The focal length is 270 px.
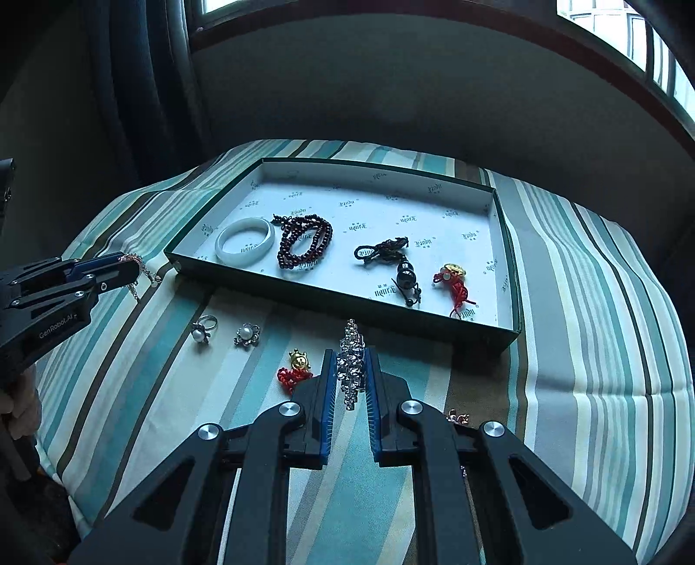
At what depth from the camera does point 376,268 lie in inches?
9.64

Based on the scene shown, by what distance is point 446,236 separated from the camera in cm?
27.2

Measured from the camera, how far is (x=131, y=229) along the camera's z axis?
31.9cm

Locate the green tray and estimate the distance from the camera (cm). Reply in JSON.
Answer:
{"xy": [348, 304], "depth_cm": 19.1}

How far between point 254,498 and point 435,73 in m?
0.765

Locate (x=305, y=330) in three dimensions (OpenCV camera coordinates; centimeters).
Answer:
(-3.5, 3.1, 20.7)

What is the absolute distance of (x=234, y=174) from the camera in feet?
1.399

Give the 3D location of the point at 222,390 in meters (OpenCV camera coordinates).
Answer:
(-0.097, 0.075, 0.175)

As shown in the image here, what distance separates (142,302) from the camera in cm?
22.7

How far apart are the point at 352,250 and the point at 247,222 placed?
131 mm

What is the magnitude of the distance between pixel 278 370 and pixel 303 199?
0.224m

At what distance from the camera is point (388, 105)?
0.582 m

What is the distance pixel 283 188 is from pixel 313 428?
33.9 cm

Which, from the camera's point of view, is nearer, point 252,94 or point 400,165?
point 400,165

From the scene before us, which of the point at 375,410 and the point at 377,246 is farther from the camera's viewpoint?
the point at 377,246

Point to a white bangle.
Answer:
(246, 241)

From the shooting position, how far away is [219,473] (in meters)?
0.055

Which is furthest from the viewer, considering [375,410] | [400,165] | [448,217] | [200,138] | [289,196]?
[200,138]

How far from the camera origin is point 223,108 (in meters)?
0.679
